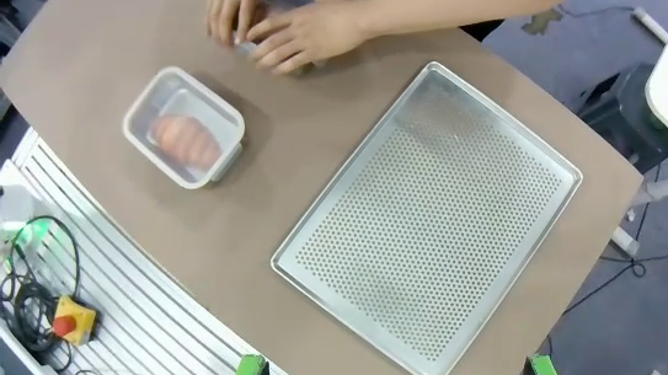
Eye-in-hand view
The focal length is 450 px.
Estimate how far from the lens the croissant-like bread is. About 60.5cm
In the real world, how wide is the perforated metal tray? About 30.8cm
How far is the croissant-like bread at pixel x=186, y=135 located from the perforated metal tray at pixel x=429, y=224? About 39.1cm
